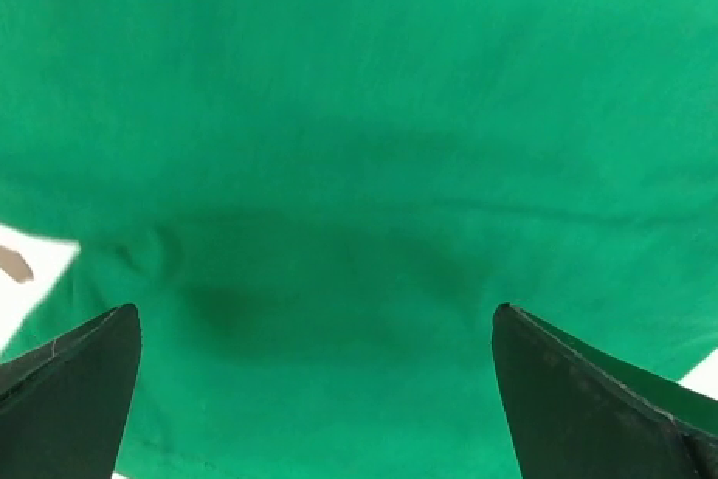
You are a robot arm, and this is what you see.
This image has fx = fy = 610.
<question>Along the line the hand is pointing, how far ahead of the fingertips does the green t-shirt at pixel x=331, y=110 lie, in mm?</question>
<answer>40</answer>
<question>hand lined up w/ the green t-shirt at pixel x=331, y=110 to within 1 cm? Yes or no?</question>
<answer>no</answer>
